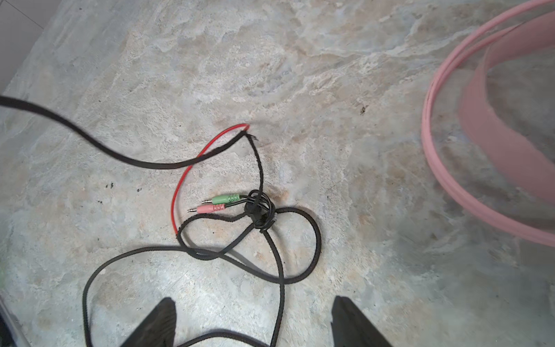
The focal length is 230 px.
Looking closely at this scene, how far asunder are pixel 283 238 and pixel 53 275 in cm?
31.5

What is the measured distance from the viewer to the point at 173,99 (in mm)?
303

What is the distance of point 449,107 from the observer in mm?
235

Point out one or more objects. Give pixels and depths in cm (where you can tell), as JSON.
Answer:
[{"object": "tabletop", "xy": [292, 44], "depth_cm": 28.4}, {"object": "black cable", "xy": [283, 278]}]

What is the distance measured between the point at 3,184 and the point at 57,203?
13.9cm

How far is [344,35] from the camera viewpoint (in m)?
0.273

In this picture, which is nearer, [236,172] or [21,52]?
[236,172]

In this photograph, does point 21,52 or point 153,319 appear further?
point 21,52

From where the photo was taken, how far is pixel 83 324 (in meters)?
0.256

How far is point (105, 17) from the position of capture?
0.374m

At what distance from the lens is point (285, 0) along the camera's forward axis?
0.301m

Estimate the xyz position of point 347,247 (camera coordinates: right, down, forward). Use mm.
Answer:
(63, 65, 222)

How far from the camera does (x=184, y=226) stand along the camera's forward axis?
256mm

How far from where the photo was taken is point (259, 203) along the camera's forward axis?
9.45 inches

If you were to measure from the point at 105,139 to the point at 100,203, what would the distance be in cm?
8.7

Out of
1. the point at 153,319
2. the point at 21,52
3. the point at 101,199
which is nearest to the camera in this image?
the point at 153,319

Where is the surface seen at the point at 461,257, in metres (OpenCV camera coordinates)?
(0.147, 0.064, 0.205)

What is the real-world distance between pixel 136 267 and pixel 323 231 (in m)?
0.219
